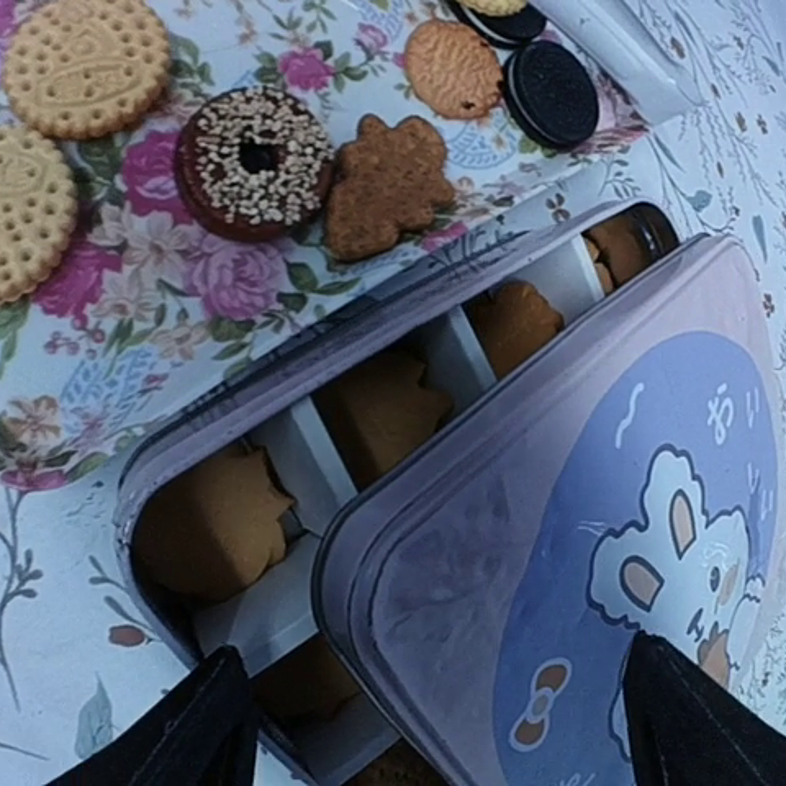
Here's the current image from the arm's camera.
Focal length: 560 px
If the lid at 595,542 and the brown leaf-shaped biscuit at 385,184 were packed into a tray keeping their left-to-right order from the photo, which end would the brown leaf-shaped biscuit at 385,184 go in, left or right? Answer in JSON. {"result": "left"}
Which way should I push the brown leaf-shaped biscuit at 385,184 to get it closer to the lid at 595,542: left or right, from the camera's view? Answer in JSON. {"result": "right"}
